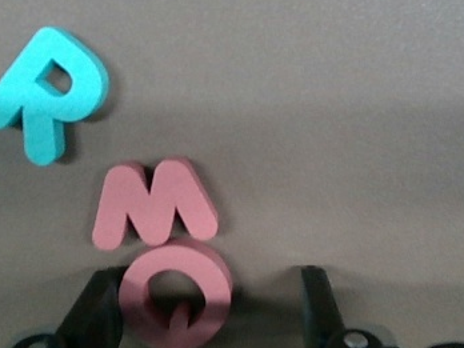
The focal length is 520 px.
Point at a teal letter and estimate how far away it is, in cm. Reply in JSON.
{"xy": [23, 92], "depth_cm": 14.2}
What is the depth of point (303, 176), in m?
0.152
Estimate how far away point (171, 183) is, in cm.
14.4
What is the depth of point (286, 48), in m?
0.148
